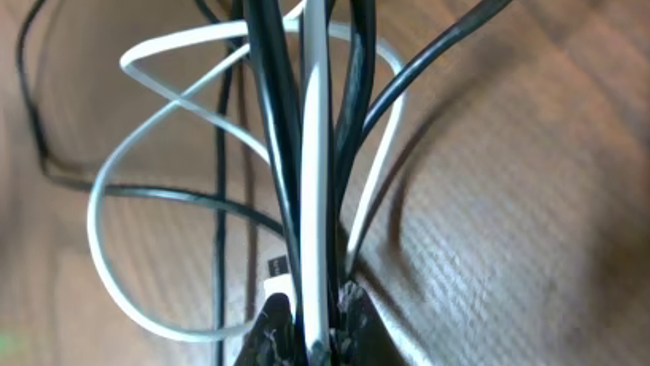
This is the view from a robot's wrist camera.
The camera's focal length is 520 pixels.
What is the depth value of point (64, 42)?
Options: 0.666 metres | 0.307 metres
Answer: 0.307 metres
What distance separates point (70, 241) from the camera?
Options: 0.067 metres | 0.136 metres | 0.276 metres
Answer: 0.276 metres
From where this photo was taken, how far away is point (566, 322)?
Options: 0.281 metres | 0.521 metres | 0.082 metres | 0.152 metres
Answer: 0.152 metres
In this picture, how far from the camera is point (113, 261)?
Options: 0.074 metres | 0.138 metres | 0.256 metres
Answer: 0.256 metres
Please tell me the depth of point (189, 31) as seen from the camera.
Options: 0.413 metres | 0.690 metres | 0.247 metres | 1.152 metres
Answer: 0.247 metres
